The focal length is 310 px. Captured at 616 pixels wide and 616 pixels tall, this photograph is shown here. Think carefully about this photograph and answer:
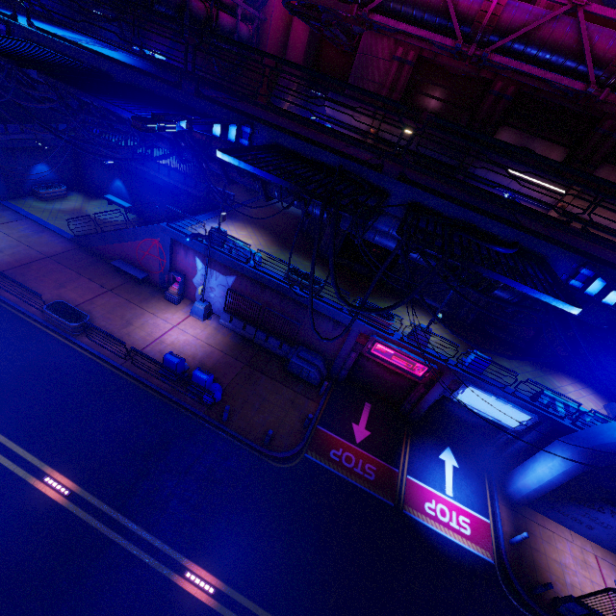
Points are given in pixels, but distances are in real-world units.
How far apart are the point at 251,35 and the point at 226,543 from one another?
30.8 metres

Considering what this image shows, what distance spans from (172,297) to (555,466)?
22.4 meters

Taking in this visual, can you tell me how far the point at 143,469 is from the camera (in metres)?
12.5

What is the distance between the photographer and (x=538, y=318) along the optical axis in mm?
7434

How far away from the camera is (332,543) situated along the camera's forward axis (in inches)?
488

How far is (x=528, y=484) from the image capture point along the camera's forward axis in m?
15.2

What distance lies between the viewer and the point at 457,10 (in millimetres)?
11656

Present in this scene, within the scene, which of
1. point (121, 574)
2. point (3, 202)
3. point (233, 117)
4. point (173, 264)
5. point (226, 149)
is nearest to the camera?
point (226, 149)

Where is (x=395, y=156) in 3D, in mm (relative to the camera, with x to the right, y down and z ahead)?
(2746, -4780, 9711)

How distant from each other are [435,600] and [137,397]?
1516 cm

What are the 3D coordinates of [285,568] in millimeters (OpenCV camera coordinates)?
(-833, 9589, 11344)

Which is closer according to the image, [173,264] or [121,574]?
[121,574]

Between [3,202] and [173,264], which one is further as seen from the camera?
[3,202]

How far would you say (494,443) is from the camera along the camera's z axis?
17.6 meters

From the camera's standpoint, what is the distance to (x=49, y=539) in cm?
1012

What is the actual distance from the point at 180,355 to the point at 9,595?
33.0ft

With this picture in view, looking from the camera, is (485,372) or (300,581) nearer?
(300,581)

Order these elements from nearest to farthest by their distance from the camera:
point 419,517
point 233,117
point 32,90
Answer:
point 233,117 → point 32,90 → point 419,517

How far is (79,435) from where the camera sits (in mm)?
12734

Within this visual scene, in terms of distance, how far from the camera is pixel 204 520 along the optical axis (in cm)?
1175

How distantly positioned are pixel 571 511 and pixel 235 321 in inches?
799

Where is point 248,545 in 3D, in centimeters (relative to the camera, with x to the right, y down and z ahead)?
(-222, 890, 1155)

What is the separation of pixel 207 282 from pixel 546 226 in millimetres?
16972
